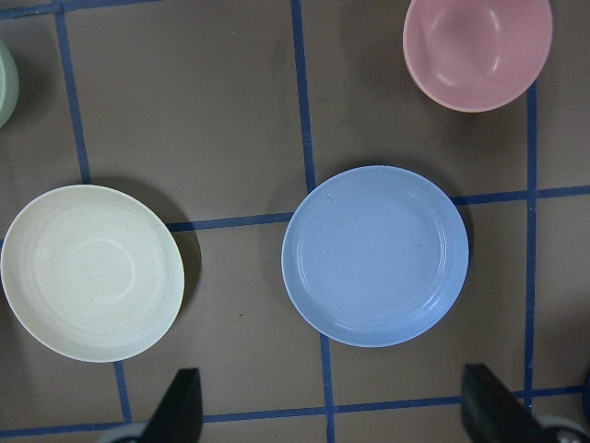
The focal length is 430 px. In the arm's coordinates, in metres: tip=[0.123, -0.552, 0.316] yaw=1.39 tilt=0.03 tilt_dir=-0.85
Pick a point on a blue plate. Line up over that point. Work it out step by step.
Blue plate: pixel (375, 257)
Going straight down, the gripper lands at: (314, 239)
Gap right in the image ≈ 0.068 m
Gap up in the image ≈ -0.023 m
Image right, in the arm's axes = (cos(yaw), sin(yaw)) = (cos(1.39), sin(1.39)) = (0.180, 0.984)
Image up, in the arm's axes = (-sin(yaw), cos(yaw)) = (-0.984, 0.180)
Move = gap right × image right + gap up × image up = 0.068 × (0.180, 0.984) + (-0.023) × (-0.984, 0.180) = (0.035, 0.063) m
New position = tip + move = (0.123, -0.552) + (0.035, 0.063) = (0.158, -0.489) m
Distance to move = √(0.035² + 0.063²) = 0.072 m
Lined up before moving (within 0.02 m)? 0.072 ≥ 0.02, so no
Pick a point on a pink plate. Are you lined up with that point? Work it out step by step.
Pink plate: pixel (474, 53)
Going straight down, the gripper lands at: (314, 239)
Gap right in the image ≈ 0.166 m
Gap up in the image ≈ 0.195 m
Image right, in the arm's axes = (cos(yaw), sin(yaw)) = (cos(1.39), sin(1.39)) = (0.180, 0.984)
Image up, in the arm's axes = (-sin(yaw), cos(yaw)) = (-0.984, 0.180)
Move = gap right × image right + gap up × image up = 0.166 × (0.180, 0.984) + 0.195 × (-0.984, 0.180) = (-0.162, 0.198) m
New position = tip + move = (0.123, -0.552) + (-0.162, 0.198) = (-0.039, -0.354) m
Distance to move = √((-0.162)² + 0.198²) = 0.256 m
Lined up (within 0.02 m)? 0.256 ≥ 0.02, so no
